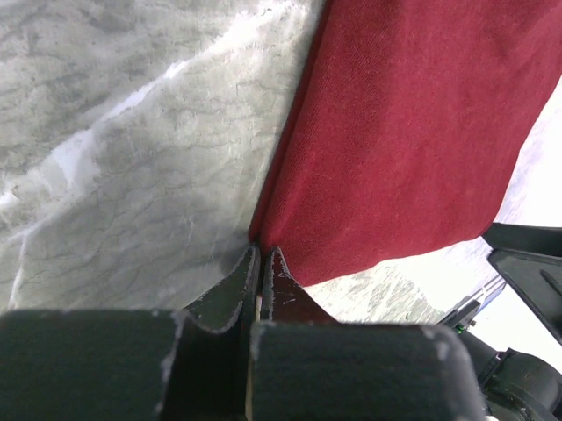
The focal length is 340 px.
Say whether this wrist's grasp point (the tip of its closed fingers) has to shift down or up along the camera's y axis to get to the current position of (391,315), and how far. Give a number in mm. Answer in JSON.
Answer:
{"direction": "down", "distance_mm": 78}

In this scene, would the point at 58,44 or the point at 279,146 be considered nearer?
the point at 58,44

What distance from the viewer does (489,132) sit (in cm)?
22.6

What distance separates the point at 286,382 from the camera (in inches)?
1.16

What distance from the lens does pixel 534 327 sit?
2.237ft

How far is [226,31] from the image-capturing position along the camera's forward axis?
0.101 m

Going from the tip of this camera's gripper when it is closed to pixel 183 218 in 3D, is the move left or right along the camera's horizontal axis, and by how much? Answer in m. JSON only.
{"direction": "left", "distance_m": 0.028}

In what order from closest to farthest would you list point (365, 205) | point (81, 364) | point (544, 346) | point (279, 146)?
point (81, 364) < point (279, 146) < point (365, 205) < point (544, 346)

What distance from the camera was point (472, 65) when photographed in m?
0.178

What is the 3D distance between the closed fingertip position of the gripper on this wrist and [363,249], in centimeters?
6.5

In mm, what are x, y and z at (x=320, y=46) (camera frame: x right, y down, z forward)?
(15, -59, 121)

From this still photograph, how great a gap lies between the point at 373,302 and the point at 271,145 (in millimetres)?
189

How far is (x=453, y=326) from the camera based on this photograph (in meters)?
0.502

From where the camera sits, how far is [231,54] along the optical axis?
0.105m

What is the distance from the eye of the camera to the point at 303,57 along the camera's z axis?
12.3 cm

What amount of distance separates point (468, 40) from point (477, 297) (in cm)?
52.2

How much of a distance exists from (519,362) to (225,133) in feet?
1.653

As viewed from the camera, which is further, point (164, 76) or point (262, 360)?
point (164, 76)

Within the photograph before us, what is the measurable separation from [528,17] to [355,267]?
169 millimetres

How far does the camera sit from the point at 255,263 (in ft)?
0.399

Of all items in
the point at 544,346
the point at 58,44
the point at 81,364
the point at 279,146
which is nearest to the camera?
the point at 81,364

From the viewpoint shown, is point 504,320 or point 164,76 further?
point 504,320

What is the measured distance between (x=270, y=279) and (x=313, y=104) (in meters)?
0.066

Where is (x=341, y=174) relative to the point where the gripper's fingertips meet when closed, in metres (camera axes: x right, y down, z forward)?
(0.033, -0.034, 0.000)

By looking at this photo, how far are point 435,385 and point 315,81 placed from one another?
0.375ft

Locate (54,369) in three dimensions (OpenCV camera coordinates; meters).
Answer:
(-0.020, 0.014, 0.030)

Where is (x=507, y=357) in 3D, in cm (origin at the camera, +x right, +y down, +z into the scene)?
(30.5, 19.4, 45.5)
